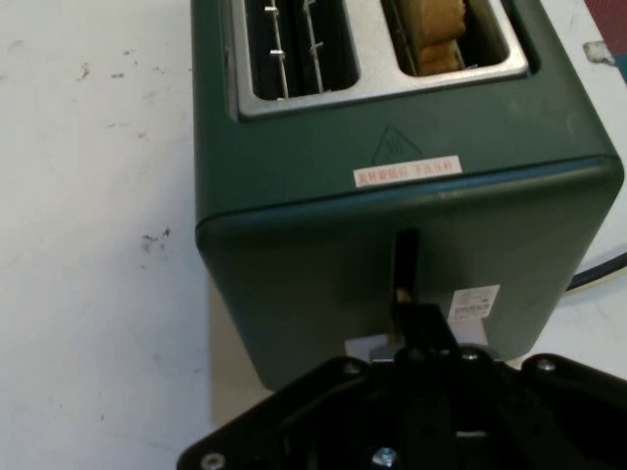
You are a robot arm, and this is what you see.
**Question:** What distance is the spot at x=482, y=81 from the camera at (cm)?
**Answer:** Somewhere near 19.0 cm.

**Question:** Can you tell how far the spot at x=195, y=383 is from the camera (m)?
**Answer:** Looks like 0.323 m.

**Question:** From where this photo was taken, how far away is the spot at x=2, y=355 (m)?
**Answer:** Its depth is about 0.343 m.

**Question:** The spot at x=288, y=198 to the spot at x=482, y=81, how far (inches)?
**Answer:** Estimated: 2.9 in.

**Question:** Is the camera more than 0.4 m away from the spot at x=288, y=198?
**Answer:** Nope.

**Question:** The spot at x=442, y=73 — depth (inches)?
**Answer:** Estimated at 8.4 in.

